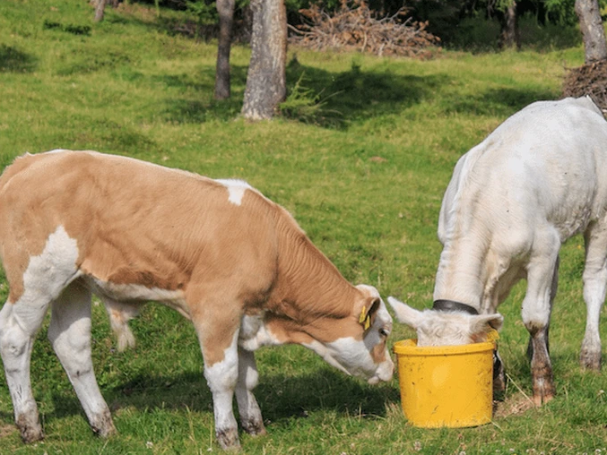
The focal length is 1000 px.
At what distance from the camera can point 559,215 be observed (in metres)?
8.15

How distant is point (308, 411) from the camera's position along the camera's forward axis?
7.95 meters

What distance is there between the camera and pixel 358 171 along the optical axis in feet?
57.5

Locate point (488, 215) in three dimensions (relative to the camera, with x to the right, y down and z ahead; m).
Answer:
(1.39, -0.09, 7.55)

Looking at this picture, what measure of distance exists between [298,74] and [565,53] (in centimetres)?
1098

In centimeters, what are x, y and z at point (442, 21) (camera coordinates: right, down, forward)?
(545, -806, 3930)

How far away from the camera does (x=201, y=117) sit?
70.2 ft

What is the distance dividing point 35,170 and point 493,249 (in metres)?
3.45

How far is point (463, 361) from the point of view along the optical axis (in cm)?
695

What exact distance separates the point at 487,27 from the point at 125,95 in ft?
79.9

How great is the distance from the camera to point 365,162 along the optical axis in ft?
59.5

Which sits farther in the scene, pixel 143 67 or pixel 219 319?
pixel 143 67

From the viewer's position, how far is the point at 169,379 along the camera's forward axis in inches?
374

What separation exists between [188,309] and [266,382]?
191 centimetres

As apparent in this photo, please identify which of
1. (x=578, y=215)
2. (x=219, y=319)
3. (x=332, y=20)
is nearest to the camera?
(x=219, y=319)

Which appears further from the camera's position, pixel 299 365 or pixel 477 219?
pixel 299 365

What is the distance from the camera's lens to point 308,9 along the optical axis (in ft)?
113

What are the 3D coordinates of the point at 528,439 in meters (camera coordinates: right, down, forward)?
(1.51, 1.43, 6.71)

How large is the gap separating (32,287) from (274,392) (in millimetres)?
2385

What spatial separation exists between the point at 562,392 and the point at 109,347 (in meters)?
4.57

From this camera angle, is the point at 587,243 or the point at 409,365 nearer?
the point at 409,365

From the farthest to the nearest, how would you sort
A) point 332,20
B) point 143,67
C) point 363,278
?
point 332,20
point 143,67
point 363,278

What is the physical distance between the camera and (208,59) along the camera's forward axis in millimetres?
29301
